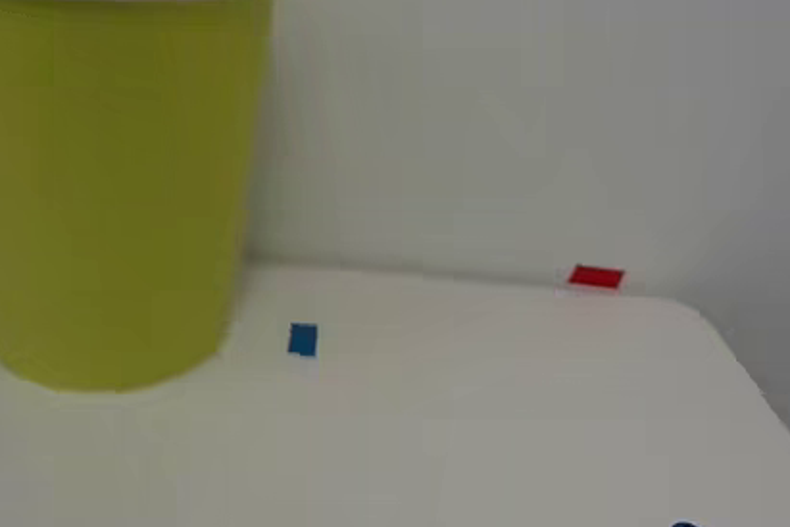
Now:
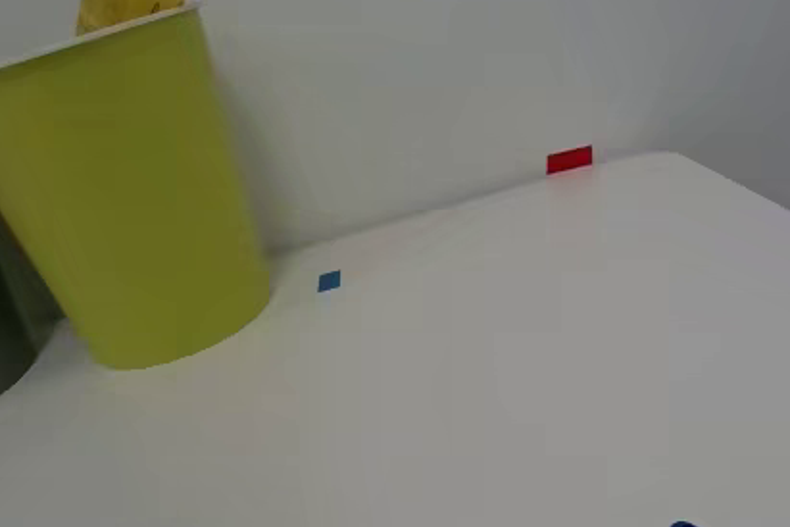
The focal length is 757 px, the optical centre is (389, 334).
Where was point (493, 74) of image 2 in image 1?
[563, 163]
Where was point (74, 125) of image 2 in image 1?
[67, 94]
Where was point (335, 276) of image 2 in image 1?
[311, 331]
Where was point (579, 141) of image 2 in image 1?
[610, 261]
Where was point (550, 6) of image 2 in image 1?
[655, 120]
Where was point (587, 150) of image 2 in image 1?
[617, 274]
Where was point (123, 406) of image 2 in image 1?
[11, 449]
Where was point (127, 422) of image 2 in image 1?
[12, 483]
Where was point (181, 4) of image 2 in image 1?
out of view
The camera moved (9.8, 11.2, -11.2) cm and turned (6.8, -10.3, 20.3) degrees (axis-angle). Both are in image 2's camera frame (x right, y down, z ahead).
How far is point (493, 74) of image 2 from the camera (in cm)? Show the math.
Same point in image 1: (563, 163)
Lens distortion: small
Corrected for the turn = (563, 163) rotated by (-6.8, 10.3, -20.3) degrees = (647, 173)
Shift in x = 647 - 493 = 154 px
Pixels from centre = 647 - 389 = 258 px
Depth = (focal length * move right - pixels from centre * move ahead) / shift = (757 * 9.8 - 258 * (-11.2)) / 154 = (7418.6 - (-2889.6)) / 154 = 10308.2 / 154 = 66.9 cm
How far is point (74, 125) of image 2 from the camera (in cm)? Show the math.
Same point in image 1: (67, 94)
Lens distortion: small
Corrected for the turn = (67, 94) rotated by (-6.8, 10.3, -20.3) degrees = (179, 292)
Shift in y = 292 - 125 = 167 px
Pixels from centre = 292 - 334 = -42 px
Depth = (focal length * move down - pixels from centre * move ahead) / shift = (757 * 11.2 - (-42) * (-11.2)) / 167 = (8478.4 - 470.4) / 167 = 8008 / 167 = 48.0 cm
